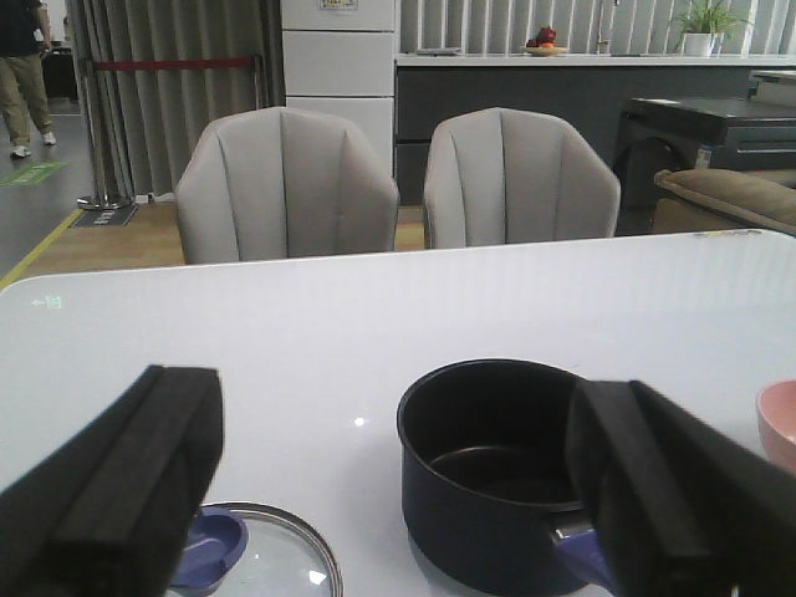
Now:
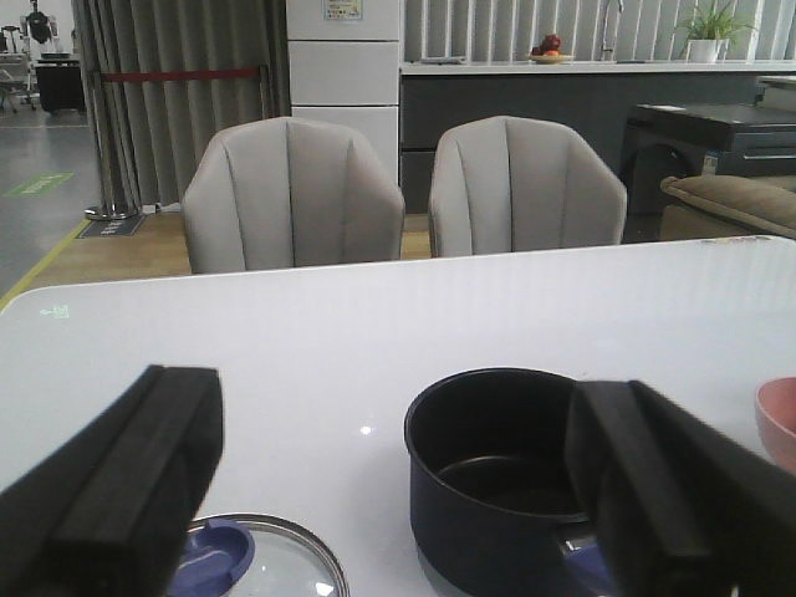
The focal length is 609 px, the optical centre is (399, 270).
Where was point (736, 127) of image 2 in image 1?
[730, 121]
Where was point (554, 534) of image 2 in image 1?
[544, 522]
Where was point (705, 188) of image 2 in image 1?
[698, 182]
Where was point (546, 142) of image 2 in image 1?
[541, 134]
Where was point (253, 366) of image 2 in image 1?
[246, 356]
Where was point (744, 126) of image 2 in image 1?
[737, 120]
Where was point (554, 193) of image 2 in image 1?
[548, 186]
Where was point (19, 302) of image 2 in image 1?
[11, 292]
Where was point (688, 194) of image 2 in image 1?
[681, 188]
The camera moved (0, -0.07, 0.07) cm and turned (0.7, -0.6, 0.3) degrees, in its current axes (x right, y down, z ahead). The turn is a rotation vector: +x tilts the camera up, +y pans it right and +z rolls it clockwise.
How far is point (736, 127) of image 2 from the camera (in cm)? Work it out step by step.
Match in image 1: (730, 121)
Lens distortion: small
With the camera's turn undone = (730, 121) rotated by (-0.7, 0.6, -0.3) degrees = (737, 126)
Shift in x = 737 - 736 = 1 px, too small to triangulate
Depth by eye: about 190.9 cm
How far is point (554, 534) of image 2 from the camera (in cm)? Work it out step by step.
Match in image 1: (544, 522)
Lens distortion: small
With the camera's turn undone = (544, 522) rotated by (-0.7, 0.6, -0.3) degrees = (553, 531)
Shift in y = 531 - 534 = -3 px, too small to triangulate
Depth by eye: about 34.7 cm
